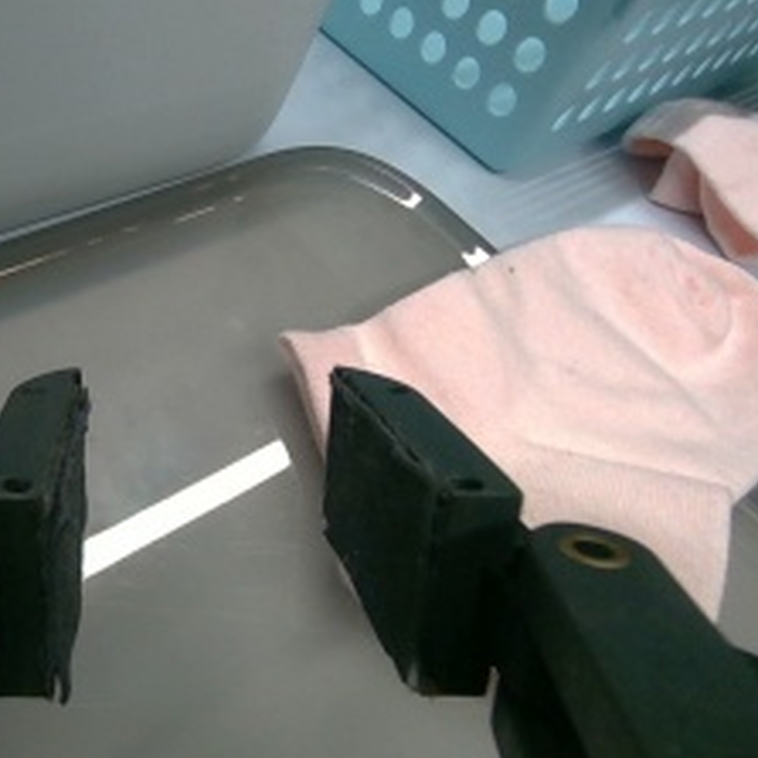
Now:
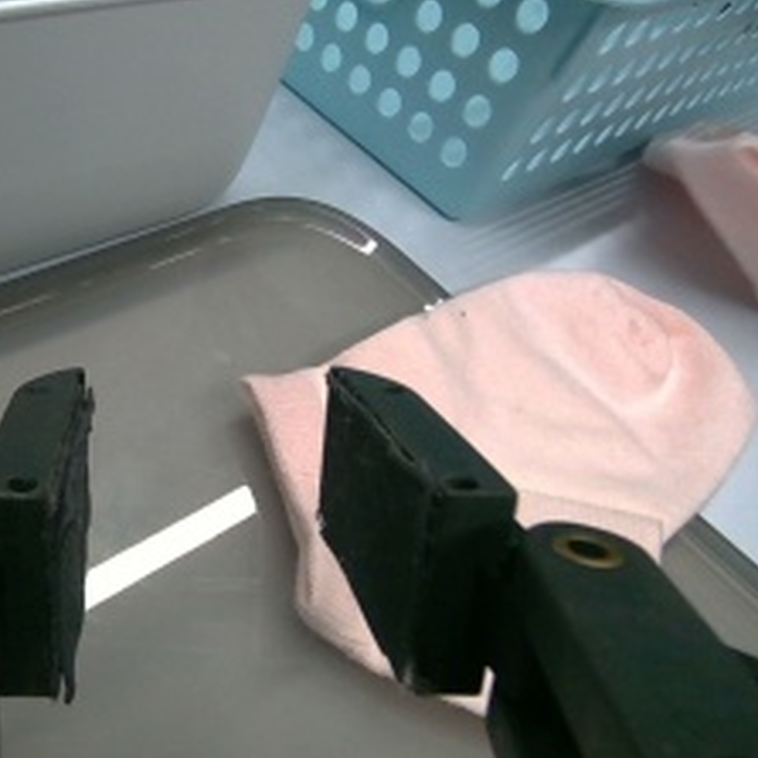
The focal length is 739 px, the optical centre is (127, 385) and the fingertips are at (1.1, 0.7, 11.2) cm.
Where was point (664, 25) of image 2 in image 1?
out of view
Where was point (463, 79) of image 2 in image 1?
[517, 21]
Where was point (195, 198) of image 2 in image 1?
[227, 148]
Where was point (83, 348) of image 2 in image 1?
[112, 302]
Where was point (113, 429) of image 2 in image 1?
[146, 385]
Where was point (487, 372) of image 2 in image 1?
[538, 330]
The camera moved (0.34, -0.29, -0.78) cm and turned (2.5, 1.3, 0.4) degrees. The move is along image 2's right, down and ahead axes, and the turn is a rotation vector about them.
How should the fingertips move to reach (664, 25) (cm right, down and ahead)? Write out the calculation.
Same point in image 1: out of view, so can't triangulate
Depth: about 22.1 cm
Right of the camera: about 16.3 cm
Down from the camera: about -10.9 cm
Offset = (right, down, depth) - fingertips = (16.3, -10.9, 22.1) - (1.1, 0.7, 11.2) = (15.2, -11.6, 10.9) cm
Between the fingers? no
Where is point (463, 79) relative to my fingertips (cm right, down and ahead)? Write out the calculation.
Same point in image 1: (517, 21)
Lens distortion: small
With the camera's turn undone = (517, 21) rotated by (-2.5, -1.3, -0.4) degrees = (486, 62)
Shift in x = 486 - 463 = 23 px
Pixels from centre = 486 - 127 = 359 px
Depth = (focal length * move right - pixels from centre * move ahead) / shift = (739 * 0.34 - 359 * (-0.78)) / 23 = (251.26 - (-280.02)) / 23 = 531.28 / 23 = 23.1 cm
Right of the camera: about 10.6 cm
Down from the camera: about -9.7 cm
Offset = (right, down, depth) - fingertips = (10.6, -9.7, 23.1) - (1.1, 0.7, 11.2) = (9.5, -10.4, 11.9) cm
Between the fingers? no
